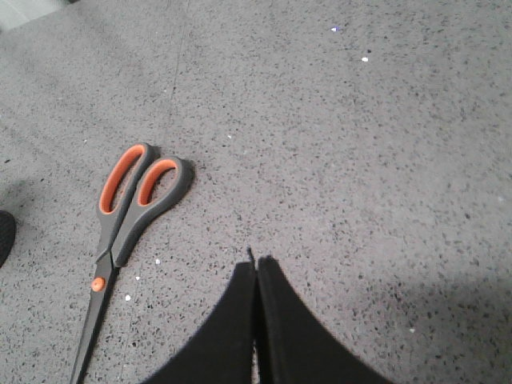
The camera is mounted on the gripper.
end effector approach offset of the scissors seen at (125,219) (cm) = 17.2
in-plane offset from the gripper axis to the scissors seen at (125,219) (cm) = 10.0 left and 5.9 down
